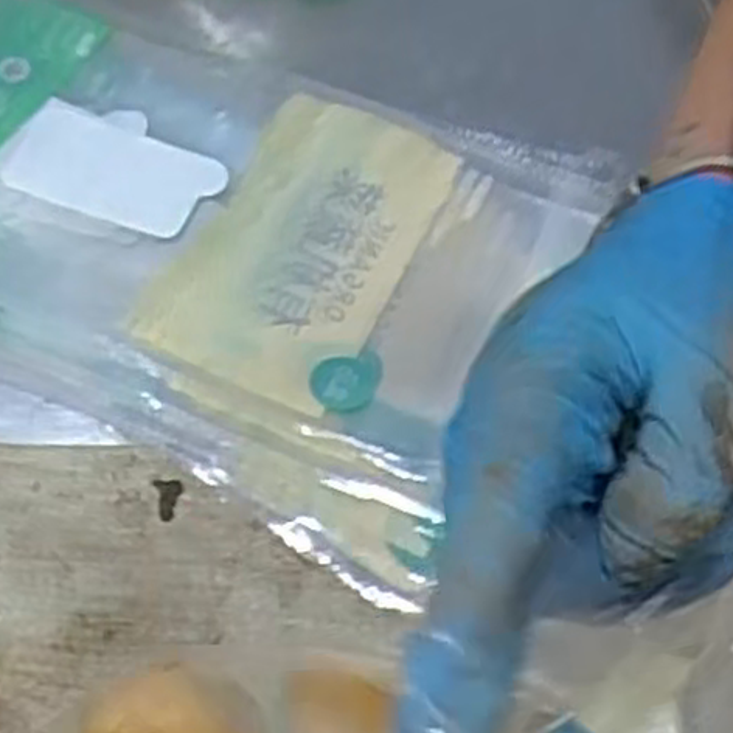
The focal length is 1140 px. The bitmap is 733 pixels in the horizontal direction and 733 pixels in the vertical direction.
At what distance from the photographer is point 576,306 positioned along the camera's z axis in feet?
0.826

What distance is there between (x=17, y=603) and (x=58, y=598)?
0.017 meters

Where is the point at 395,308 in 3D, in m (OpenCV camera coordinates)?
(0.014, -0.029, 0.580)

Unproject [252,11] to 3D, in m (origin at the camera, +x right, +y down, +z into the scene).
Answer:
(-0.067, -0.207, 0.674)

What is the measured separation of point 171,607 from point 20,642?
0.066 metres

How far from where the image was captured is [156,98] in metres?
0.607

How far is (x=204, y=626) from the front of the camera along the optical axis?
49.2 centimetres

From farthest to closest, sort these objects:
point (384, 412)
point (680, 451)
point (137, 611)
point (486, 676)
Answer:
point (384, 412)
point (137, 611)
point (680, 451)
point (486, 676)

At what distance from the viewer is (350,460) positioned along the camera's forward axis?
1.750 feet

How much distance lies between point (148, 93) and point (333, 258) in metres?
0.137

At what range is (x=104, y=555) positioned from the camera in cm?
49.4

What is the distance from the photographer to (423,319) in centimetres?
58.0

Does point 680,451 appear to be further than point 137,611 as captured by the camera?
No

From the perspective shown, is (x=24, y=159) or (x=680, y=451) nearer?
(x=680, y=451)

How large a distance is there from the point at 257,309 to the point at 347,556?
133 mm

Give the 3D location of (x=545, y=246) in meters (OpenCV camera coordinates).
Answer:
(0.093, -0.062, 0.610)

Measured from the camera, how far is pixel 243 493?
1.716 ft

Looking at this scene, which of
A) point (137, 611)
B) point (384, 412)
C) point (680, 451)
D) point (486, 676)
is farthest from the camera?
point (384, 412)

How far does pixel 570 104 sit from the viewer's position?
77.2 cm

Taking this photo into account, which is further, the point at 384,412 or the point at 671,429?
the point at 384,412

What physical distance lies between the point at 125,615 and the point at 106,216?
8.19 inches

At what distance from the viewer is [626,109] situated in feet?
2.662

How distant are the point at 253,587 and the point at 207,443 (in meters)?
0.073
